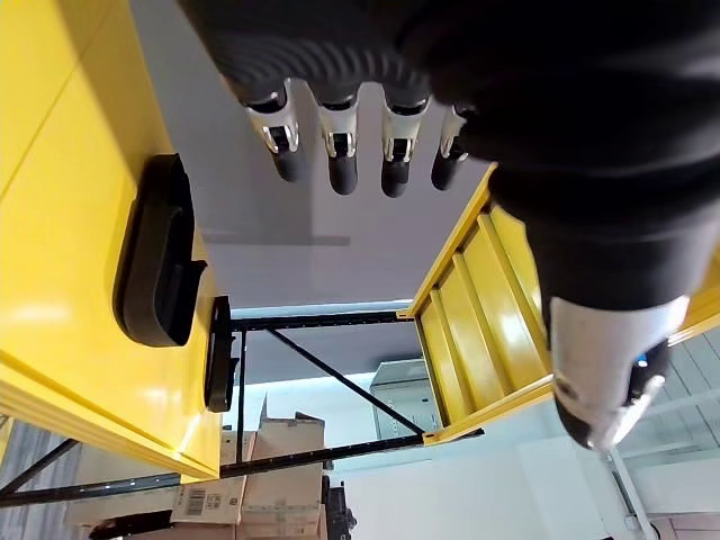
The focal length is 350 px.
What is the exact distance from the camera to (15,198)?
0.704 feet

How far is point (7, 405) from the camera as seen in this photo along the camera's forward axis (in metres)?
0.24

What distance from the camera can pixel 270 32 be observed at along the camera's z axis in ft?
0.22

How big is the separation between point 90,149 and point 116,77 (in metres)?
0.10

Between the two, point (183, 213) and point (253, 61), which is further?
point (183, 213)

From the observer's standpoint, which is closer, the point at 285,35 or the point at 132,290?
the point at 285,35

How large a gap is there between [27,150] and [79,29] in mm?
138

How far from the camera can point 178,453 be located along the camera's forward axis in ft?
1.66

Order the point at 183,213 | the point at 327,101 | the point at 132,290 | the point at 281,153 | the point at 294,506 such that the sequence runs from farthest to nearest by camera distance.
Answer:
the point at 294,506
the point at 183,213
the point at 132,290
the point at 281,153
the point at 327,101

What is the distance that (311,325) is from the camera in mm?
990

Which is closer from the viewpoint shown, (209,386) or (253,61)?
(253,61)

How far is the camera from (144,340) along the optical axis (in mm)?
367

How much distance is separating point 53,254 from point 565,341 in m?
0.32

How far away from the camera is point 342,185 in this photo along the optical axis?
0.626ft

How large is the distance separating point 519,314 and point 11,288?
0.62 m

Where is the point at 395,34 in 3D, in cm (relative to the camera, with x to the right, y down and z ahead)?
(0.4, -4.2, 5.7)

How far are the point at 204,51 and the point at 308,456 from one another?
0.86 metres

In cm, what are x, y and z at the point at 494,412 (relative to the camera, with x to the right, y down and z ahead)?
(24.1, 23.5, 67.4)

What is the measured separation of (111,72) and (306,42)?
1.303 ft

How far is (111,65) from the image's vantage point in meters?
0.34

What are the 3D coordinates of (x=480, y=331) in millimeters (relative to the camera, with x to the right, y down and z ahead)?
(229, 85, 715)

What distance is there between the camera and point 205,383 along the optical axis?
2.168 ft

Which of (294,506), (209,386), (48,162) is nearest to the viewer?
(48,162)
